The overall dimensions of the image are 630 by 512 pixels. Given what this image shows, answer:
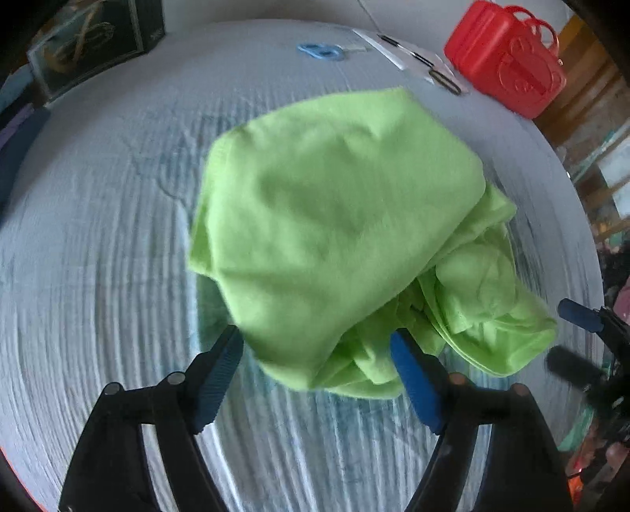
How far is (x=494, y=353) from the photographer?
12.2 centimetres

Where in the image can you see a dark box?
(95, 43)

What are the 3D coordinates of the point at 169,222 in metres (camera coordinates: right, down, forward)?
(-0.102, -0.031, 0.144)

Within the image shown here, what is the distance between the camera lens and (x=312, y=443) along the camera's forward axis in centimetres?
12.1

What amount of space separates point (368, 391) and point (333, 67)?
13.85 inches

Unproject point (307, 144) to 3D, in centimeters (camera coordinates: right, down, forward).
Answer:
(-0.5, -5.9, 10.8)

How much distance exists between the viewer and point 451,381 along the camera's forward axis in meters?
0.07

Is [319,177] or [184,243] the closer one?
[319,177]

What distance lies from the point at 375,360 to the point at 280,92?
25.4 centimetres

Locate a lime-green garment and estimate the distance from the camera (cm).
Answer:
(339, 221), 10.6 cm

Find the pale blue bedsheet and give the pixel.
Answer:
(99,276)

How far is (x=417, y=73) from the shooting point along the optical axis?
285mm

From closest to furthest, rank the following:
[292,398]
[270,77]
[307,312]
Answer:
[307,312] → [292,398] → [270,77]

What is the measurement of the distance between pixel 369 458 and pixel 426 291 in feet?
0.38

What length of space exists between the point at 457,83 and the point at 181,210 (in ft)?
1.75

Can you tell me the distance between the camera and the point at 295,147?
0.11 m

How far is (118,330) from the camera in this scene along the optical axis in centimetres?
11.6

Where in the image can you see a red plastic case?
(508,59)

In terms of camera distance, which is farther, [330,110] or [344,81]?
[344,81]

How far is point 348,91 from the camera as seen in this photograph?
0.23 m

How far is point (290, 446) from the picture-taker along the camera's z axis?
118mm
